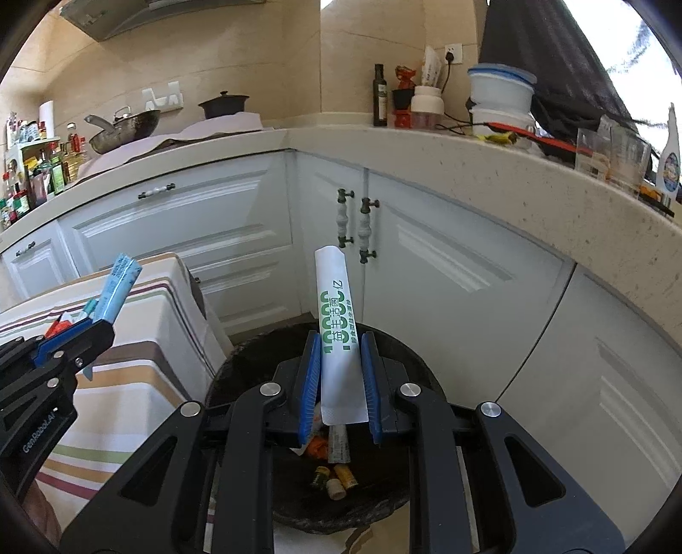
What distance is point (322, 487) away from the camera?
0.30m

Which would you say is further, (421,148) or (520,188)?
(421,148)

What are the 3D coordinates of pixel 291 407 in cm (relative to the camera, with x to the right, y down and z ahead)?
(-1.6, 4.1, 7.3)

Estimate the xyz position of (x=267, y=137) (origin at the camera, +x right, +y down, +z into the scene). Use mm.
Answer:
(-210, -384, 644)

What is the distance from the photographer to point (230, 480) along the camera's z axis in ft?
0.13

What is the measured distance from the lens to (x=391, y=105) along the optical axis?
784 millimetres

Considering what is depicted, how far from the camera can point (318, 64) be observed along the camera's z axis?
2.153ft

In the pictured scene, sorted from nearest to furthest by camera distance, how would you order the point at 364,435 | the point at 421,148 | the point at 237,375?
the point at 421,148 < the point at 237,375 < the point at 364,435

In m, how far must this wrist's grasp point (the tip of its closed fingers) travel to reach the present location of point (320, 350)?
0.02

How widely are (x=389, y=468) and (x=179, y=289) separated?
0.43 m

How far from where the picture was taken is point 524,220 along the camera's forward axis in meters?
0.17

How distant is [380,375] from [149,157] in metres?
0.76

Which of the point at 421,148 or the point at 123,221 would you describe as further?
the point at 123,221

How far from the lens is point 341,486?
1.001 ft

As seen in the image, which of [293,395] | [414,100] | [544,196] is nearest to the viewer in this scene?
[293,395]

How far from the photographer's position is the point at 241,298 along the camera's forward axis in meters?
0.89

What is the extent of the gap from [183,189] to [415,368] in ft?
2.36

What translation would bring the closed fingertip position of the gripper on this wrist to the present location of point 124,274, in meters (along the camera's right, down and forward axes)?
(-0.146, -0.037, 0.001)

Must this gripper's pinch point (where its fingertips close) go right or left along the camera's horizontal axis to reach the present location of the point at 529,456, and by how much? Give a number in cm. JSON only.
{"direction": "right", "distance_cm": 4.9}

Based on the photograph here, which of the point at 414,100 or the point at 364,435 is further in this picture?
the point at 414,100

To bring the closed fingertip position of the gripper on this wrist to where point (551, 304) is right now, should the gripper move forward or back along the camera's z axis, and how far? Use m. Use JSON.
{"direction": "forward", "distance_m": 0.054}

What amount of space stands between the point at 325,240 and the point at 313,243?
0.11m

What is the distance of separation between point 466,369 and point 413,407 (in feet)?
0.96

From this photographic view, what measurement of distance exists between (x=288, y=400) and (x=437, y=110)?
86.4 cm

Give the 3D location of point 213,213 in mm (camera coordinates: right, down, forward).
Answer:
(-381, -183, 698)

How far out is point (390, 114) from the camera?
79.9 cm

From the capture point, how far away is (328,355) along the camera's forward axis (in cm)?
11.4
